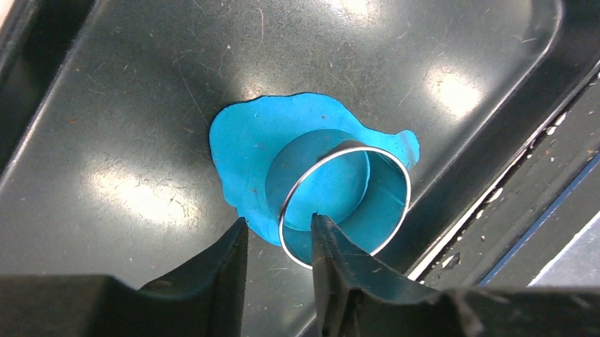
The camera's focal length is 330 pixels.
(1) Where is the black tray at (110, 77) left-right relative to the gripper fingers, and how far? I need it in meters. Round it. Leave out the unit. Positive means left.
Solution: 0.08
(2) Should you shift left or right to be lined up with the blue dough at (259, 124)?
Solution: left
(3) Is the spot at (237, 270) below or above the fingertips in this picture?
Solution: below
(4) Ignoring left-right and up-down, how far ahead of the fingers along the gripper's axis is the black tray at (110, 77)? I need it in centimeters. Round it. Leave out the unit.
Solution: 5
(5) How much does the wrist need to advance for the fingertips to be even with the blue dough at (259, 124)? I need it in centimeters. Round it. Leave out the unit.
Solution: 5
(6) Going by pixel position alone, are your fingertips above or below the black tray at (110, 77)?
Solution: below
